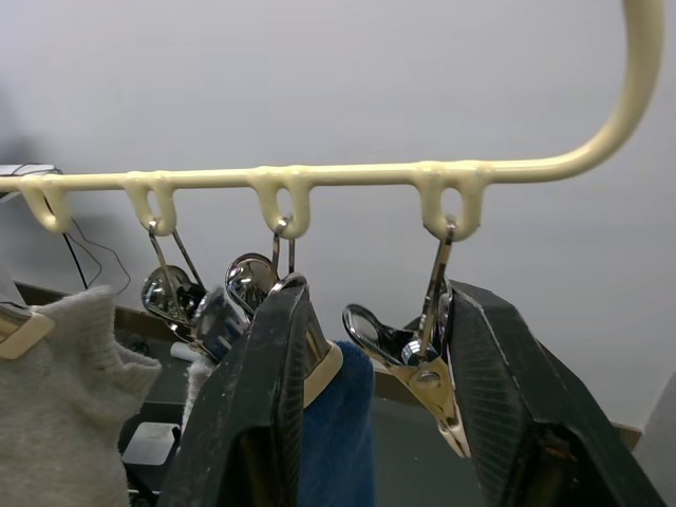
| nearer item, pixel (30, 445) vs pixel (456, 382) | Pixel (456, 382). |
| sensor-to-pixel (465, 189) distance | 10 centimetres. |
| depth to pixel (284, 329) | 8 centimetres. |
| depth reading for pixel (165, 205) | 13 centimetres. |
